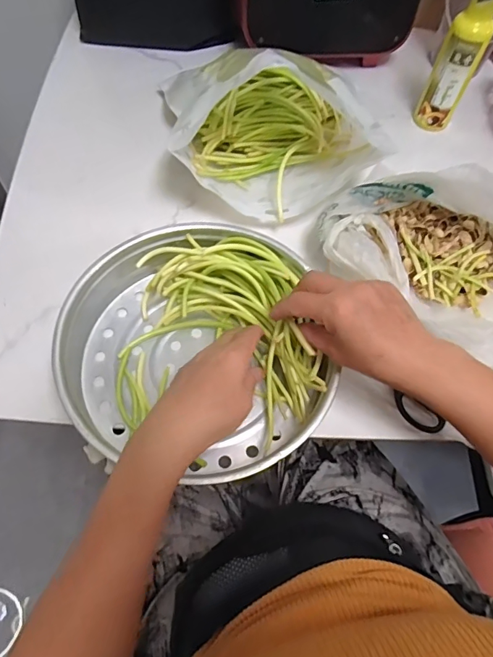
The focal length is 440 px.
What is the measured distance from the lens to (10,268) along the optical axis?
513 mm

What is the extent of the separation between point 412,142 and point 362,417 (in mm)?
459

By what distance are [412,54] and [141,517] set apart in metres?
0.81

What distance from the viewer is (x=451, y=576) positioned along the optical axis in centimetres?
48.2

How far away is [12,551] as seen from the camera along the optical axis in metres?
1.09

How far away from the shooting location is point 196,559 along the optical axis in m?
0.52

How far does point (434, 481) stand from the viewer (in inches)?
43.07

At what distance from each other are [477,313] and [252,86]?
1.254 feet

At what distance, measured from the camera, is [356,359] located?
345 mm

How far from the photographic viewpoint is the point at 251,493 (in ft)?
2.64

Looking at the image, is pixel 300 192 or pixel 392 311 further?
pixel 300 192

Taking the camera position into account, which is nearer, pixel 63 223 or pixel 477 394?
pixel 477 394

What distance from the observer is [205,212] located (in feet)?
1.84

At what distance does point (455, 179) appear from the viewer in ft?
1.61

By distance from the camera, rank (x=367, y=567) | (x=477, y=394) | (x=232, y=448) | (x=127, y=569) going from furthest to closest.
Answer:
1. (x=232, y=448)
2. (x=367, y=567)
3. (x=477, y=394)
4. (x=127, y=569)

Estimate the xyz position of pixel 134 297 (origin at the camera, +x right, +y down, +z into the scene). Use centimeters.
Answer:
(-12.3, -3.5, 49.1)

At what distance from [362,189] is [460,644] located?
45.2cm

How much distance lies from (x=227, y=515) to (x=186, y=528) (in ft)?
0.19

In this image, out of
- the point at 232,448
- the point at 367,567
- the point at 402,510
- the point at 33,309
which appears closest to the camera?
the point at 367,567

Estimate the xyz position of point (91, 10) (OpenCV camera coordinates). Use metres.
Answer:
(-0.240, -0.494, 0.687)

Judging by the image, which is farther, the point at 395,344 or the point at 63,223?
the point at 63,223

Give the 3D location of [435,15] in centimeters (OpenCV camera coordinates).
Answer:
(32.0, -53.1, 75.0)

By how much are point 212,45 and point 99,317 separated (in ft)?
1.72
